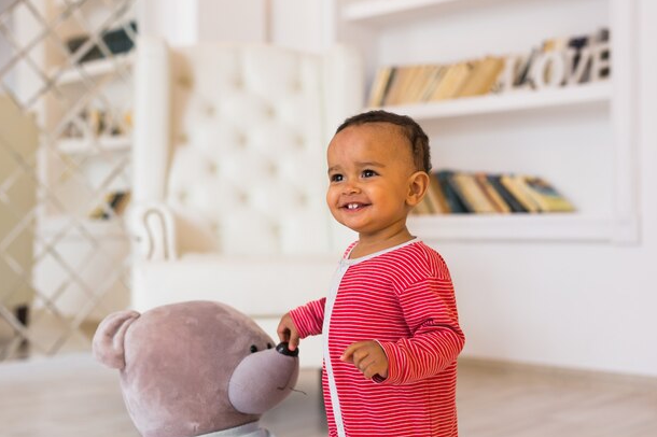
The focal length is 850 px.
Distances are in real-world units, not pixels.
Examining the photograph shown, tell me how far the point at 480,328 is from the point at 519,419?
1.03 meters

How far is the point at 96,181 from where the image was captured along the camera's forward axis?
416 cm

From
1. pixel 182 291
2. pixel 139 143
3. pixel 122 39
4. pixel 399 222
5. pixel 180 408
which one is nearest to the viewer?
pixel 399 222

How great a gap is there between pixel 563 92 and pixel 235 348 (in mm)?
1897

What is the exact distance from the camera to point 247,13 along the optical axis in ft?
12.4

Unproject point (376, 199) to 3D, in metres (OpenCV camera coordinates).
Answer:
(0.07, -0.03, 1.17)

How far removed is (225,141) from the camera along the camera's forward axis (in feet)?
8.99

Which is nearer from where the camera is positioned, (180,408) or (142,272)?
(180,408)

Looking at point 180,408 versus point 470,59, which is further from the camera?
point 470,59

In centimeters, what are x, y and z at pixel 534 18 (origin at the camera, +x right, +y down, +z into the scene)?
(82, -79, 337)

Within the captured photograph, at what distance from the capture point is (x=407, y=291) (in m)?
1.12

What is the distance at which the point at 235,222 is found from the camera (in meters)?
2.68

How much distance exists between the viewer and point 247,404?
1523 mm

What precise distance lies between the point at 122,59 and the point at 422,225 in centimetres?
161

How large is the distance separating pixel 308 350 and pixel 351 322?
3.18ft

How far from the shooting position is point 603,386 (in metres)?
2.83

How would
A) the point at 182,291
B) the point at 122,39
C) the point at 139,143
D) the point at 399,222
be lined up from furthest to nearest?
the point at 122,39 > the point at 139,143 > the point at 182,291 > the point at 399,222

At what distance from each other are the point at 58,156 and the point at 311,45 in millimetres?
1276

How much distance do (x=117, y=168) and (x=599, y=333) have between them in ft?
7.29

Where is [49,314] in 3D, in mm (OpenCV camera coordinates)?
(-1417, 489, 4309)

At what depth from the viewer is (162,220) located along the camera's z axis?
234 centimetres

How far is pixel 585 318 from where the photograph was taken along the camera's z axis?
300 cm

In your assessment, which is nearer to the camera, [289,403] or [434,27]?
[289,403]
